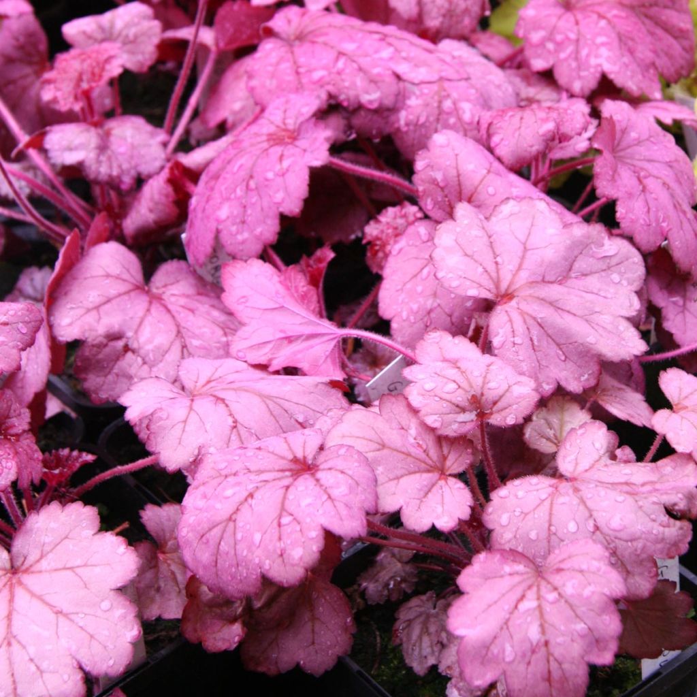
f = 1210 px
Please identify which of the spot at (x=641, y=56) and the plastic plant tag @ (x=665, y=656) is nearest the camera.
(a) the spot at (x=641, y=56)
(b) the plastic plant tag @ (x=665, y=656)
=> b
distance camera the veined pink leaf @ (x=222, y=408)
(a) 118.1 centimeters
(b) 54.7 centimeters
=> b
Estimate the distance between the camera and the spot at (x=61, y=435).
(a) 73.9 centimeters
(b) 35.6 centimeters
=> a
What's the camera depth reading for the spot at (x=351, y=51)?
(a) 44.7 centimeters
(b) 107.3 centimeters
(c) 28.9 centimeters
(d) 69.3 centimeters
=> d
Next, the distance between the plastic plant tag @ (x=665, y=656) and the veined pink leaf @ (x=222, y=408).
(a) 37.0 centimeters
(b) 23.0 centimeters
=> b
